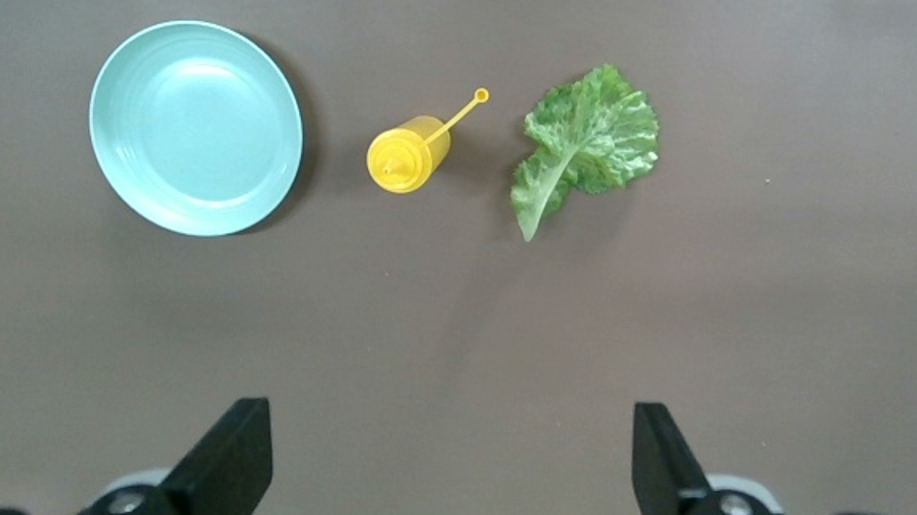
**If the lettuce leaf were slid straight toward the yellow bottle located at (407, 155), would it move left or right across the image?**
left

**To approach the lettuce leaf from the side facing the yellow bottle located at (407, 155), do I come in from the right or left, in the camera view?**
left

